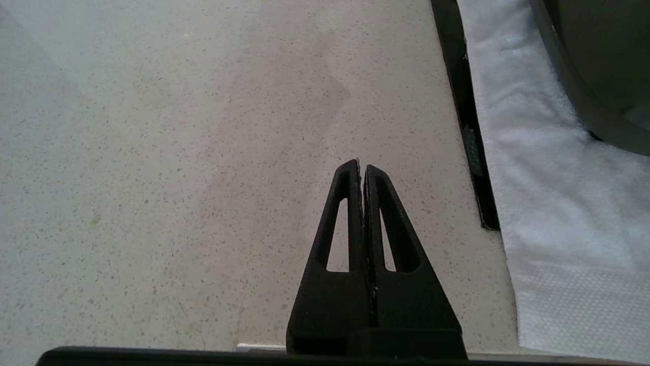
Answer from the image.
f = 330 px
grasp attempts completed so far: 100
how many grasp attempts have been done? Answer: 100 grasp attempts
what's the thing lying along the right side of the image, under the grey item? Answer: It's a white paper towel or napkin with a textured band near its bottom edge.
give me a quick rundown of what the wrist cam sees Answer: The view is of a pale speckled countertop, mostly empty on the left and in the middle. Black gripper fingers point up from the bottom, nearly closed. On the right there's a white paper towel with part of a dark grey rounded object on it, and a thin black item beside the towel.
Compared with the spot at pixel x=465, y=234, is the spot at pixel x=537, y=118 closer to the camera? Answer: No
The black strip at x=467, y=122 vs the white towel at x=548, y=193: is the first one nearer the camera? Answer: No
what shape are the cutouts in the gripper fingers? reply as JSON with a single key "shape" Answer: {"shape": "narrow triangle"}
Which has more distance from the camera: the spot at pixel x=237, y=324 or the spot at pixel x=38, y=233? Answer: The spot at pixel x=38, y=233
